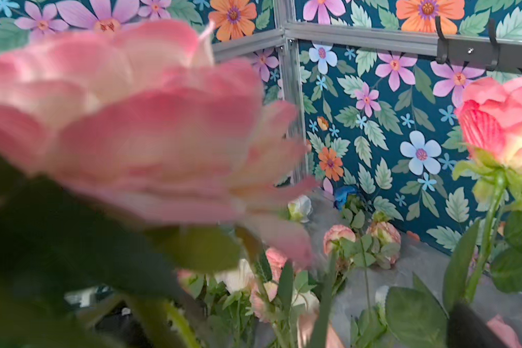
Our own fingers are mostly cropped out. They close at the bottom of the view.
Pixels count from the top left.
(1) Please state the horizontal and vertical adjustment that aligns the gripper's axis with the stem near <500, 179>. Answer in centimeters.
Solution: Right 12.6 cm; down 3.6 cm.
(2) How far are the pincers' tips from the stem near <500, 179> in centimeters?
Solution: About 17.5 cm.
